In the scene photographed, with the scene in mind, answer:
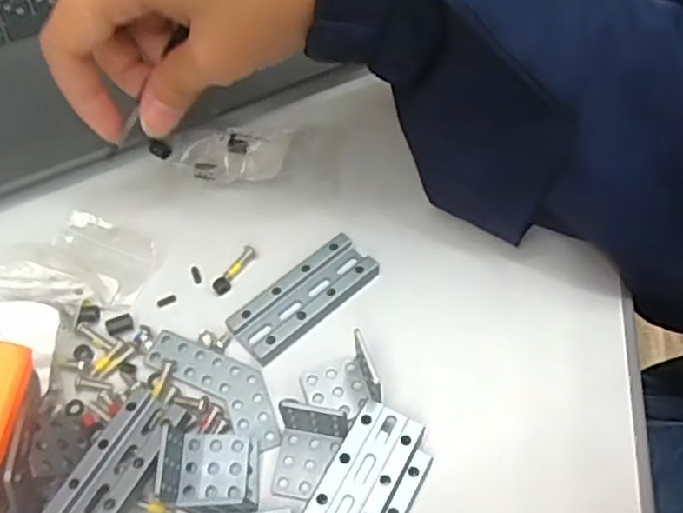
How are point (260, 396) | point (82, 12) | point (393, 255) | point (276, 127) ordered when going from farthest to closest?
point (276, 127) > point (393, 255) > point (260, 396) > point (82, 12)

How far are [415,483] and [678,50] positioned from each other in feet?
0.62

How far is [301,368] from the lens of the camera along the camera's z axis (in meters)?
0.27

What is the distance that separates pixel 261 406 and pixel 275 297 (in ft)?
0.15

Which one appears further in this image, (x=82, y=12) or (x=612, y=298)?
(x=612, y=298)

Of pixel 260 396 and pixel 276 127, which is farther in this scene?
pixel 276 127

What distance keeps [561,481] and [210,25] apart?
0.20 m

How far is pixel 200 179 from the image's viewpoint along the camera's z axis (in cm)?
31.6

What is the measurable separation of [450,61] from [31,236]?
0.20 meters

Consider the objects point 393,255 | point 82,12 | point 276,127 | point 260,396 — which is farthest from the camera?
point 276,127

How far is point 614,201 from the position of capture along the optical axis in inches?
10.99

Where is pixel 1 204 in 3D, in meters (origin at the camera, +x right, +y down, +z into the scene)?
(-0.157, -0.024, 0.313)

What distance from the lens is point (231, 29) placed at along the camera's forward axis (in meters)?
0.23

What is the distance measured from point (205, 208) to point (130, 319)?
62mm

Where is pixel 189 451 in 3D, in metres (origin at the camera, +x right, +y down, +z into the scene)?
(-0.055, 0.071, 0.246)

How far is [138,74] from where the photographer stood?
0.29 metres

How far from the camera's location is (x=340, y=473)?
0.773 feet

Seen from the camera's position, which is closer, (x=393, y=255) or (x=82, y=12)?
(x=82, y=12)

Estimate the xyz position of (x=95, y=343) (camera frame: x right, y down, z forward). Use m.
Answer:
(-0.101, 0.035, 0.278)

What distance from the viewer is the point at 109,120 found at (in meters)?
0.28

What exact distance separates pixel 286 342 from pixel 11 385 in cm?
9.9

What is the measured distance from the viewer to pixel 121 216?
313mm

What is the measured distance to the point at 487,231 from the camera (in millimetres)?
293
